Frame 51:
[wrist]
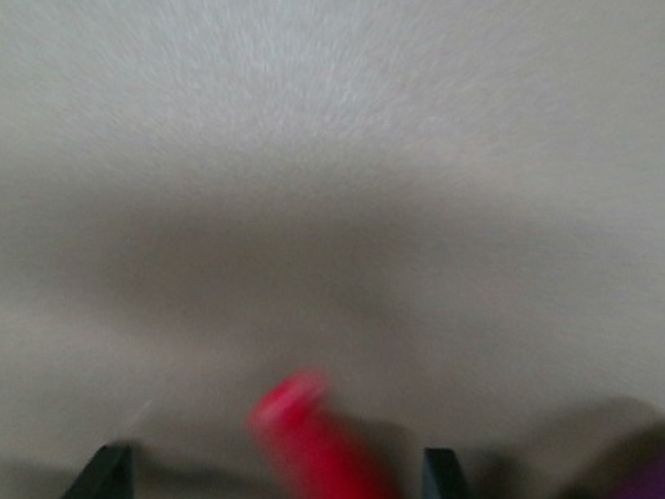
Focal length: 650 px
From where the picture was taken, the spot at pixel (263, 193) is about 0.141m away.
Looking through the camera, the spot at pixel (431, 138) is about 0.141m away.
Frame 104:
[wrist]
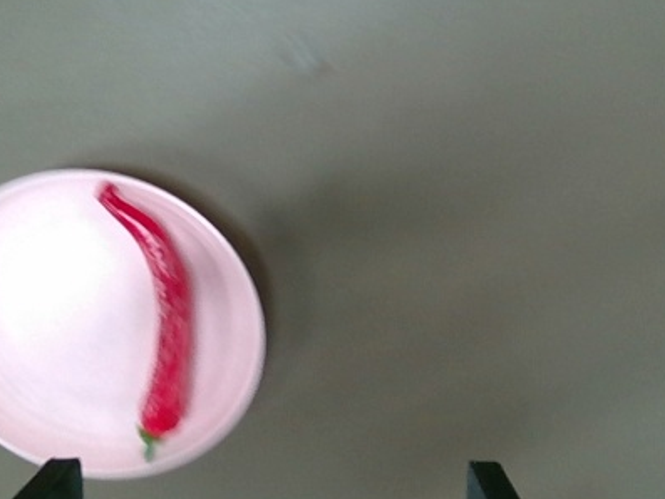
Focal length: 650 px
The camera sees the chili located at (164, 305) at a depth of 0.381m.
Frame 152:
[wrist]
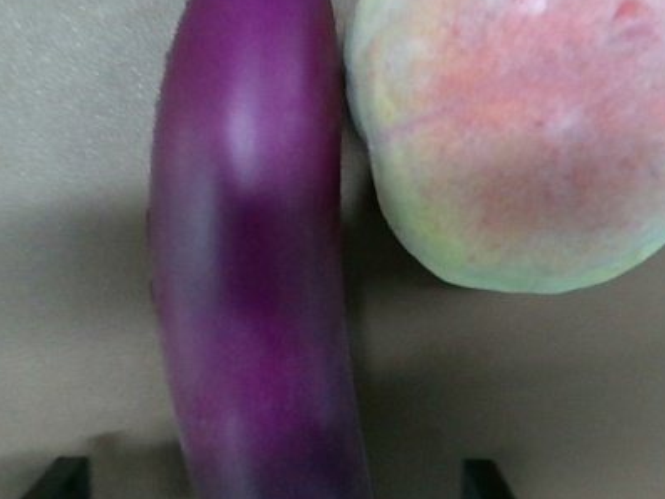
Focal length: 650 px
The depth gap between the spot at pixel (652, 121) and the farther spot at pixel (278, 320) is 0.021m.
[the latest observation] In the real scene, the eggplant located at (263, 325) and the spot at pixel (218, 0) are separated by 0.062m, point to point.
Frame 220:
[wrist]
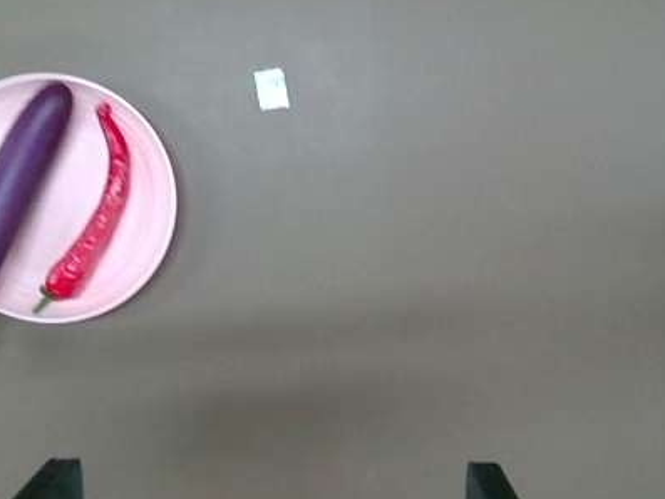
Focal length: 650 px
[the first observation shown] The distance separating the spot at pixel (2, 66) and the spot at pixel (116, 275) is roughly 0.050m.
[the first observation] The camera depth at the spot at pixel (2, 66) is 0.132m.
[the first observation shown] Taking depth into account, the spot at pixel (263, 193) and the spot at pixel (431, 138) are 0.038m apart.
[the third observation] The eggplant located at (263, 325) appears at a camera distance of 0.124m.
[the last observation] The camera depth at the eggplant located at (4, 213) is 0.482m.
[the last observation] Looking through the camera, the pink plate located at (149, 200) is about 0.528m away.
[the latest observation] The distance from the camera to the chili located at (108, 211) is 0.520m.
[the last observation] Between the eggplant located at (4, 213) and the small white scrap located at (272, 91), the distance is 0.231m.
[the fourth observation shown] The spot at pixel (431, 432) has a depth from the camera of 0.581m.
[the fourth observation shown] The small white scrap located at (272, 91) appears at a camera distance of 0.538m.
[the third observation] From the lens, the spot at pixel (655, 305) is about 0.180m away.
